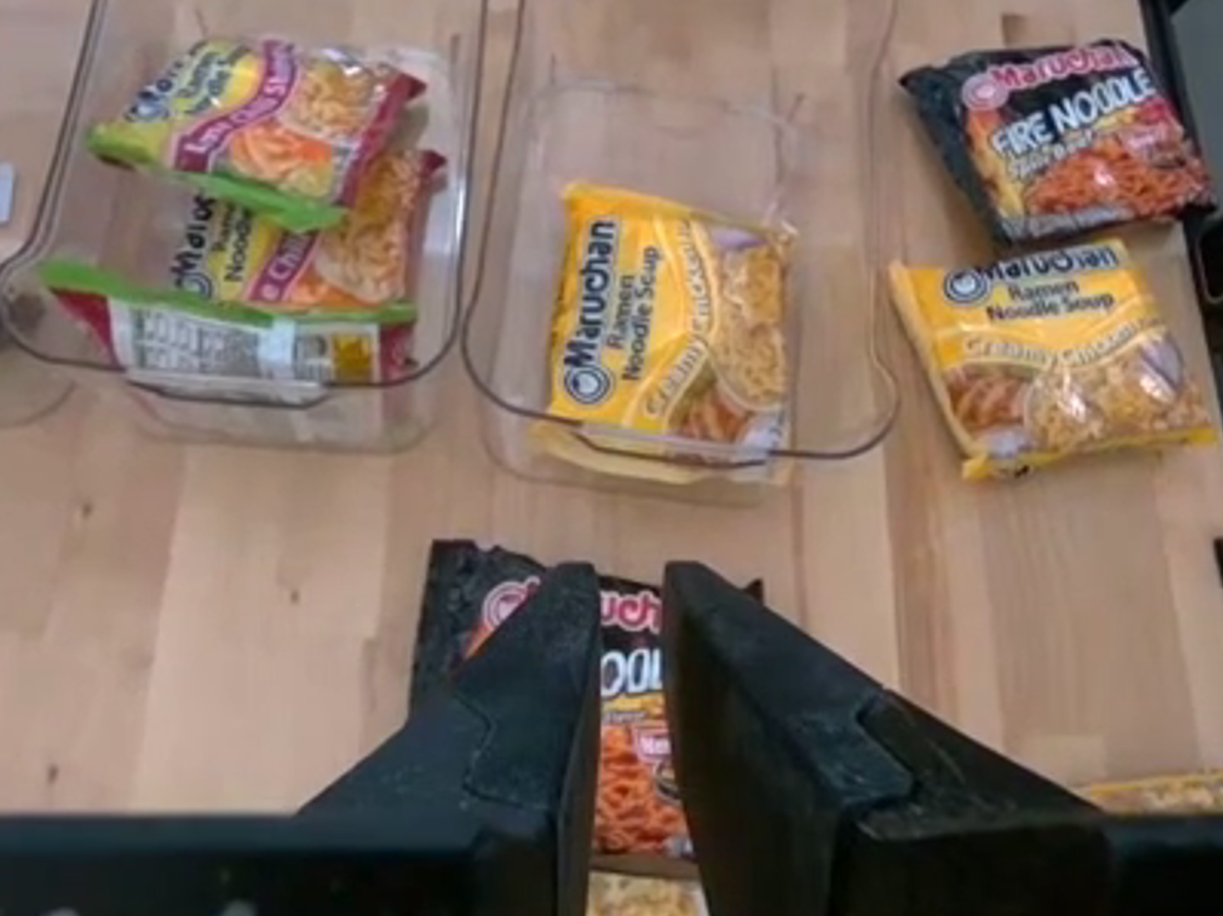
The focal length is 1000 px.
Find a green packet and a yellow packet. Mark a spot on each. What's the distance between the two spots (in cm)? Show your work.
Green packet: at (179, 338), depth: about 33.9 cm
Yellow packet: at (1046, 347), depth: about 47.3 cm
Gap across the image: about 36.3 cm
Depth gap = 47.3 - 33.9 = 13.4 cm
Straight-line distance = sqrt(gap across the image^2 + depth gap^2) = sqrt(36.3^2 + 13.4^2) = 38.7 cm
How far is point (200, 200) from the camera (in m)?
0.45
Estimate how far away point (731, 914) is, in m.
0.09
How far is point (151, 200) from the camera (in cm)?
49.1
